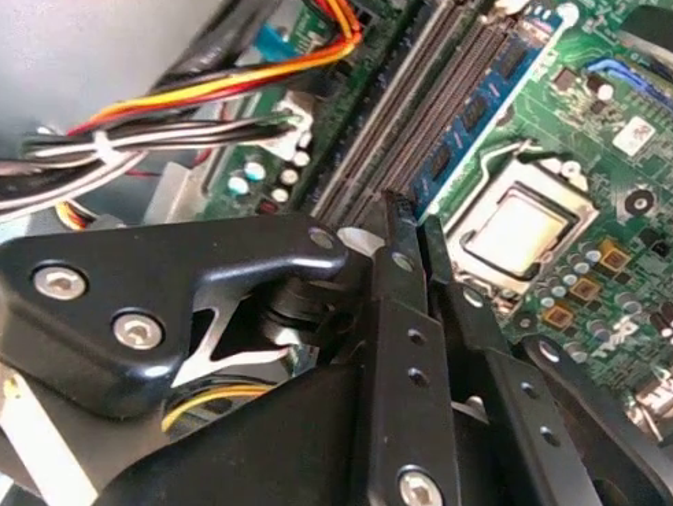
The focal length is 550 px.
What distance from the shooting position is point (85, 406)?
0.073 metres

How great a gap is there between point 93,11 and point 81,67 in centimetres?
2.3

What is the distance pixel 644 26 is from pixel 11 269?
163 millimetres

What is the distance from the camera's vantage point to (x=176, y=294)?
0.273 ft

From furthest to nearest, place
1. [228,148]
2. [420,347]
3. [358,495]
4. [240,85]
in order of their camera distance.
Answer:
[228,148]
[240,85]
[420,347]
[358,495]

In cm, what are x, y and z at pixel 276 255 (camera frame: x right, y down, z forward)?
(-1.1, 0.1, 10.4)

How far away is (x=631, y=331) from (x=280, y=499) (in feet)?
0.810

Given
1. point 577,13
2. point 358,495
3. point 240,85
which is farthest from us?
point 577,13

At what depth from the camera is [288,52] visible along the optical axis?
161mm

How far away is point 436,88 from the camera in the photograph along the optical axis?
0.637 feet

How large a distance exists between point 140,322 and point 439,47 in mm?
149

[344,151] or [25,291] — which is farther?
[344,151]

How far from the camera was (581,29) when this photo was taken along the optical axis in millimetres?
187

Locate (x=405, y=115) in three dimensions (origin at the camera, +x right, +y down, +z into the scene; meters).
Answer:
(0.026, -0.051, 0.201)

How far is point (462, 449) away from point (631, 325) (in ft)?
0.699

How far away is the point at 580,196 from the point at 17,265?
20.3 cm

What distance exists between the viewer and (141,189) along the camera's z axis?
0.243 metres

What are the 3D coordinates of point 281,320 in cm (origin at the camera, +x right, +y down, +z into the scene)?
(-1.1, 1.4, 11.5)

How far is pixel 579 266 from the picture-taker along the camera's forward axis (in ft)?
0.760

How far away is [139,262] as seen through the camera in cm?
8.6

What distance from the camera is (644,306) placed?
250 millimetres

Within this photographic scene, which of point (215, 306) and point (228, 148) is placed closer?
point (215, 306)

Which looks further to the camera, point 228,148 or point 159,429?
point 228,148
